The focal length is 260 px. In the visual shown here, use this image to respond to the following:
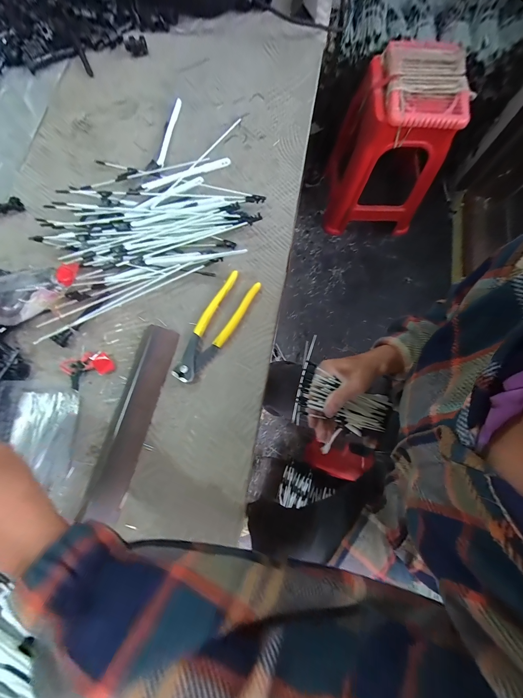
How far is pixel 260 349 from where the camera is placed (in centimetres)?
34.8

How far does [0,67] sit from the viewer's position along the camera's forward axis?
50.6 centimetres

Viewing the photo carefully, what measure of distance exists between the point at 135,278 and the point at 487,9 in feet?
4.117

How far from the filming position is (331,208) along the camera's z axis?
1225 mm

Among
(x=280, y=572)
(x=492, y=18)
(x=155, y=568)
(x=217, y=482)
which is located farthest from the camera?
(x=492, y=18)

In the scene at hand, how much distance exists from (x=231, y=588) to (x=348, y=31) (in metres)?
1.783

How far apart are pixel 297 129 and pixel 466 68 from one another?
74.4 cm

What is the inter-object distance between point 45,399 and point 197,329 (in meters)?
0.218

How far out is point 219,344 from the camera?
13.50 inches

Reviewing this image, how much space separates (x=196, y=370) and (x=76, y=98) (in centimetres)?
57.6

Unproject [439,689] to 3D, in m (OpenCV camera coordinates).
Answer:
(0.100, 0.190, 0.146)

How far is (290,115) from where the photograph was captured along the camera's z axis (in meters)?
0.453

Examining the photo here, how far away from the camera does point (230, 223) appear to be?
1.236 feet

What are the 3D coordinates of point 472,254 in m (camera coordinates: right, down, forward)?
(1.079, -0.482, 1.337)

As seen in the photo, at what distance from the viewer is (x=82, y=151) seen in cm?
45.5

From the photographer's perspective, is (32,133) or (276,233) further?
(32,133)

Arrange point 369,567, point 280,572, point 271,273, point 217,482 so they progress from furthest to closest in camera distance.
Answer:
point 369,567 → point 271,273 → point 217,482 → point 280,572

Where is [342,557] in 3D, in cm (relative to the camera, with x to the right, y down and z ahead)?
(13.9, 35.9, 45.1)

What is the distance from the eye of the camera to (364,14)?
1034 millimetres

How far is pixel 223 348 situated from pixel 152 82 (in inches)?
21.11

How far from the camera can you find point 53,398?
1.123 ft

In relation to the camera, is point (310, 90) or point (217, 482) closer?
point (217, 482)
